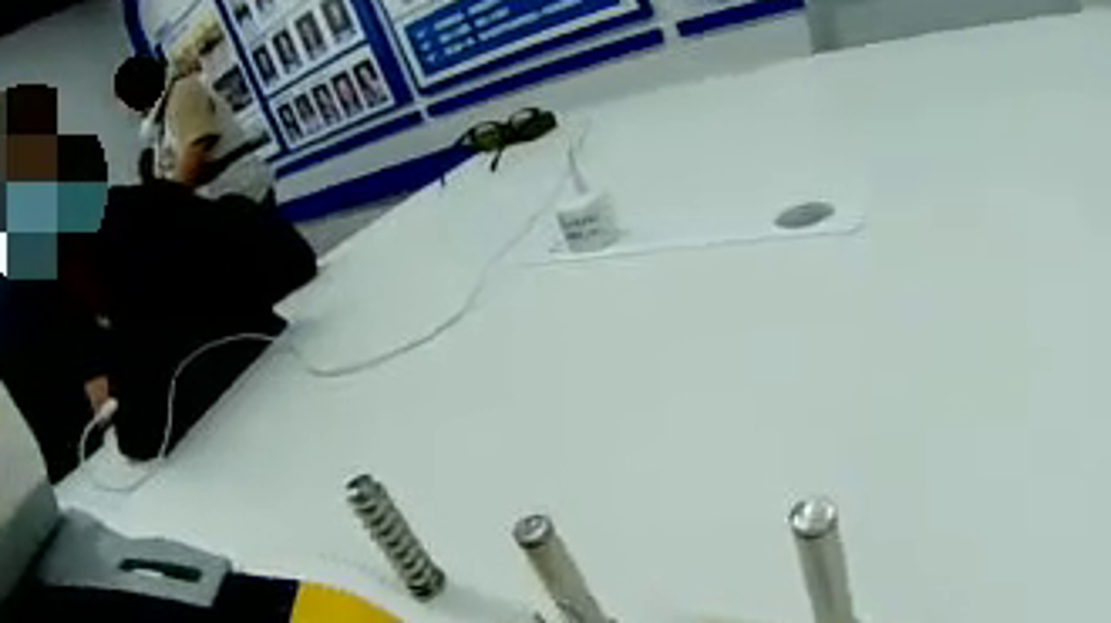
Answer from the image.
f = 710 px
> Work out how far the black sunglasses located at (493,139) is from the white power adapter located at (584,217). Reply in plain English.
A string stretched from the black sunglasses located at (493,139) to the white power adapter located at (584,217) would measure 65.5 centimeters.
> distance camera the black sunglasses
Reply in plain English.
The camera sees the black sunglasses at a depth of 114.5 centimeters.
